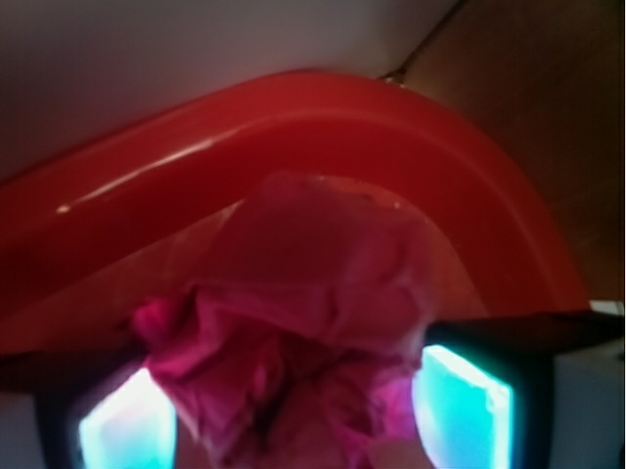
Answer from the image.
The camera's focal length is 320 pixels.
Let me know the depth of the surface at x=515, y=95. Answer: 6.8 cm
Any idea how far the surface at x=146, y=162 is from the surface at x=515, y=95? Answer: 8.1 cm
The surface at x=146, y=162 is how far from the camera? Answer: 6.3 cm
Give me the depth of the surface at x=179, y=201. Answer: 7.1 cm
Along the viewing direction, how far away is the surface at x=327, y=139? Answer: 7.5 cm
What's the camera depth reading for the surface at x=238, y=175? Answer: 7.4 cm
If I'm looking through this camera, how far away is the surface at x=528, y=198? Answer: 7.5 cm
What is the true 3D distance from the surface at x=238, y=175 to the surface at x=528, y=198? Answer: 6.9 cm
